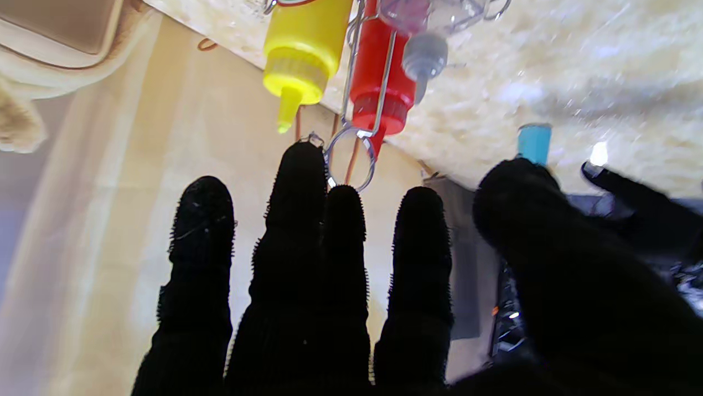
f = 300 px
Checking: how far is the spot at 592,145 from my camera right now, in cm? Approx. 52.9 cm.
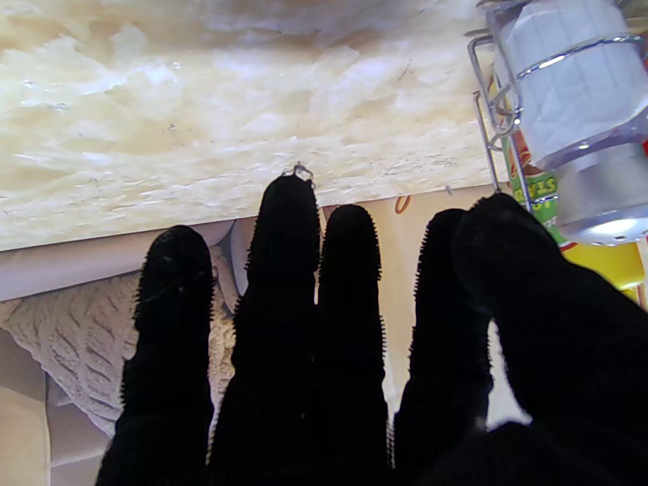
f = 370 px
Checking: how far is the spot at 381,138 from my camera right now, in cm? Approx. 25.3 cm.
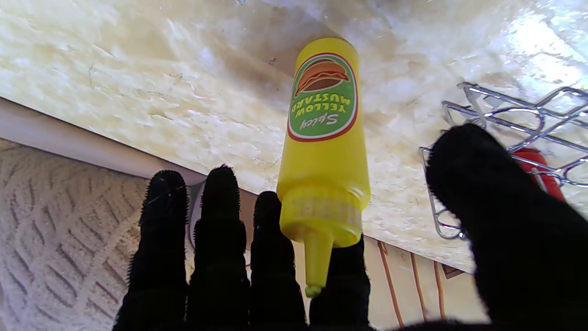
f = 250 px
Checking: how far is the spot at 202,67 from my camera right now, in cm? Approx. 20.9 cm.
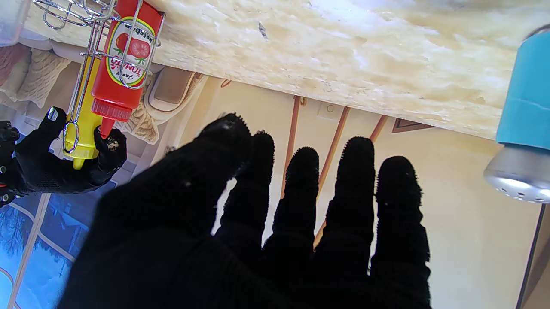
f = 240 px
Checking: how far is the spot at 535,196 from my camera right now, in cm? Approx. 12.0 cm.
